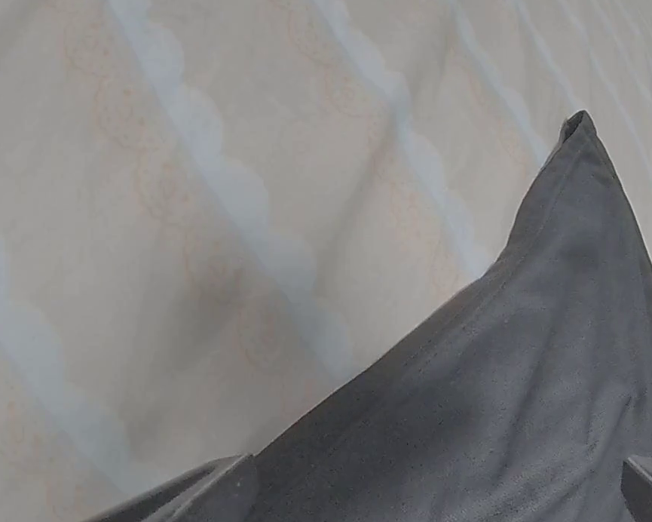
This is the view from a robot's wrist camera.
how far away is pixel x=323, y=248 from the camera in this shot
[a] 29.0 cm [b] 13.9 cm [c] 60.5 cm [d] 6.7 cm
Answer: b
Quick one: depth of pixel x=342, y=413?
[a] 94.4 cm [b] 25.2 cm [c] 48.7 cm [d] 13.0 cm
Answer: d
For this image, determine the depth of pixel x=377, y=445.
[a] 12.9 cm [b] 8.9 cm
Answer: a
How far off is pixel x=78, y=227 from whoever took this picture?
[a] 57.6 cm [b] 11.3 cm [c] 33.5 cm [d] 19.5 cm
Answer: b
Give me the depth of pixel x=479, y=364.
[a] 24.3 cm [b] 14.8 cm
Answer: b
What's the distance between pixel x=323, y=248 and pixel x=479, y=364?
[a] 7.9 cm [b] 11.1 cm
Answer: a
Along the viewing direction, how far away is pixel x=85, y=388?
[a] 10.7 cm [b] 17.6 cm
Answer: a
